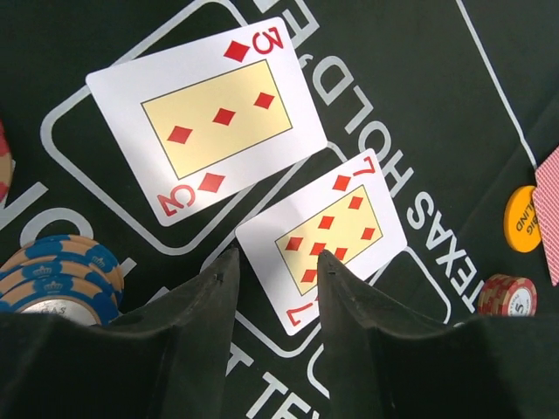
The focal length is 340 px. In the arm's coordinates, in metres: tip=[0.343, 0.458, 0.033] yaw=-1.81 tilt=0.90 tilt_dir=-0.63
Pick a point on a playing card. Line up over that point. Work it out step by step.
Playing card: pixel (342, 214)
Spot straight below the gripper: (265, 254)
Gap right in the picture ≈ 0.043 m
Gap up in the picture ≈ 0.017 m
Picture right, in the arm's axes = (cos(yaw), sin(yaw)) = (cos(-1.81), sin(-1.81)) = (-0.237, -0.972)
Picture up, in the arm's axes = (-sin(yaw), cos(yaw)) = (0.972, -0.237)
Move = gap right × picture right + gap up × picture up = 0.043 × (-0.237, -0.972) + 0.017 × (0.972, -0.237) = (0.006, -0.046) m
Target = tip + move = (0.343, 0.458) + (0.006, -0.046) = (0.349, 0.412) m
Distance to move = √(0.006² + (-0.046)²) = 0.046 m
Lined up to begin with (within 0.02 m)? 0.046 ≥ 0.02, so no
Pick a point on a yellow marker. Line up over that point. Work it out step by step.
Yellow marker: pixel (522, 235)
Spot straight below the gripper: (265, 254)
Gap right in the picture ≈ 0.202 m
Gap up in the picture ≈ -0.002 m
Picture right, in the arm's axes = (cos(yaw), sin(yaw)) = (cos(-1.81), sin(-1.81)) = (-0.237, -0.972)
Picture up, in the arm's axes = (-sin(yaw), cos(yaw)) = (0.972, -0.237)
Move = gap right × picture right + gap up × picture up = 0.202 × (-0.237, -0.972) + (-0.002) × (0.972, -0.237) = (-0.050, -0.196) m
Target = tip + move = (0.343, 0.458) + (-0.050, -0.196) = (0.293, 0.262) m
Distance to move = √((-0.050)² + (-0.196)²) = 0.202 m
Lined up to begin with (within 0.02 m)? 0.202 ≥ 0.02, so no
